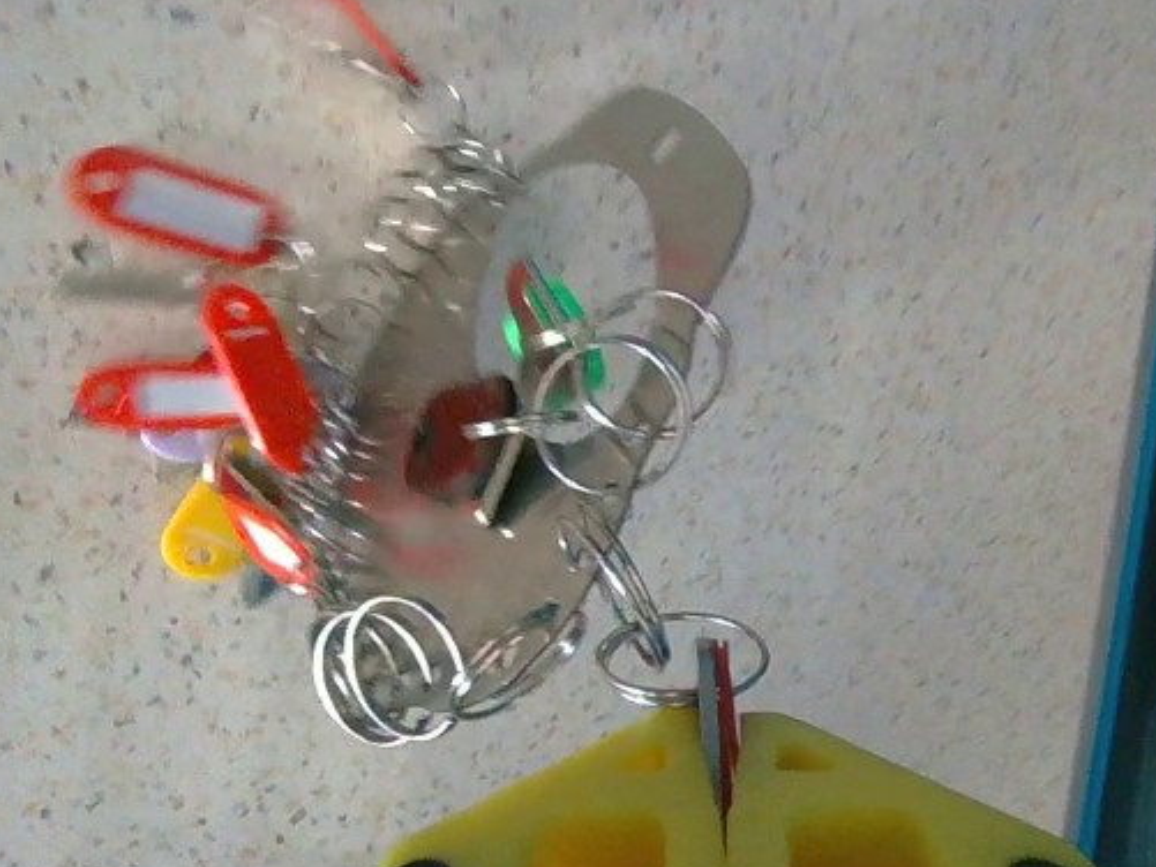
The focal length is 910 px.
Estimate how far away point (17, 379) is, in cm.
21.8
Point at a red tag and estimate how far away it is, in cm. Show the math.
Position in the image: (160, 199)
Endpoints: (163, 245), (189, 166)
Apparent span = sqrt((189 - 163)^2 + (245 - 166)^2) = 83 px
True span: about 2.1 cm
Depth = focal length * true span / apparent span = 910 * 2.1 / 83 = 23.0 cm
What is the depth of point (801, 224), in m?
0.328
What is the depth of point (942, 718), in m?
0.397
